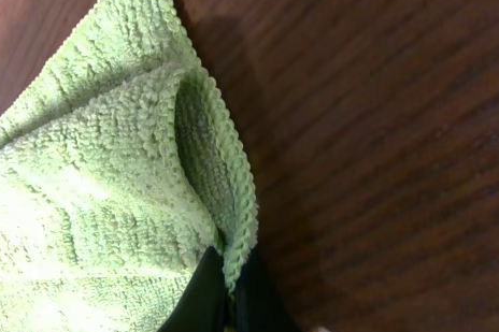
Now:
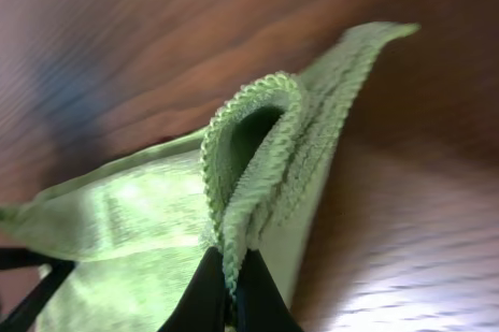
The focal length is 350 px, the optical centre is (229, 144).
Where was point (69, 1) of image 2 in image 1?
out of view
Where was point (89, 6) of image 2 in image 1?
out of view
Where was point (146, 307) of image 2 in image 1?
out of view
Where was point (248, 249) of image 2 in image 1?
on the gripper
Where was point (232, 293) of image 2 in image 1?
on the gripper
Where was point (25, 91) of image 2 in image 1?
out of view
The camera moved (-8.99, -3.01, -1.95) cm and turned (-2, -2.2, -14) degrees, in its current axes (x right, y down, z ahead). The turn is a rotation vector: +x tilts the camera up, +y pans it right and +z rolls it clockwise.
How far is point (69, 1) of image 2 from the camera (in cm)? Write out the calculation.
Same point in image 1: out of view, so can't triangulate
Depth by eye ≈ 23.8 cm
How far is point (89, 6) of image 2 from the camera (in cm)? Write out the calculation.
Same point in image 1: out of view, so can't triangulate
Depth by eye ≈ 22.7 cm
